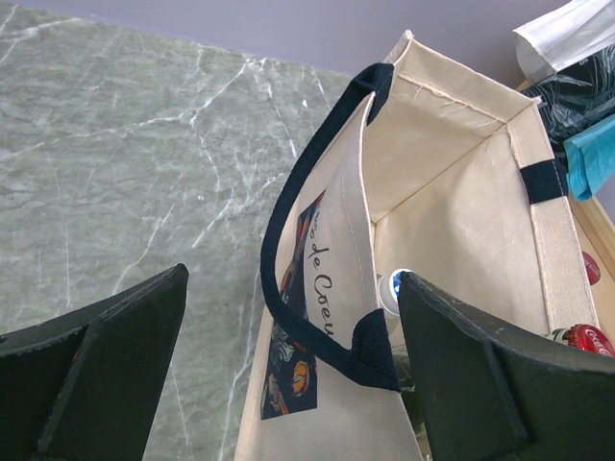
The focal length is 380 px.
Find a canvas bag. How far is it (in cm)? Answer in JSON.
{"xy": [426, 175], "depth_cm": 43.2}
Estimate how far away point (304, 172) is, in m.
0.31
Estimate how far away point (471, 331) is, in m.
0.09
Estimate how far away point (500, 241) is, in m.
0.32
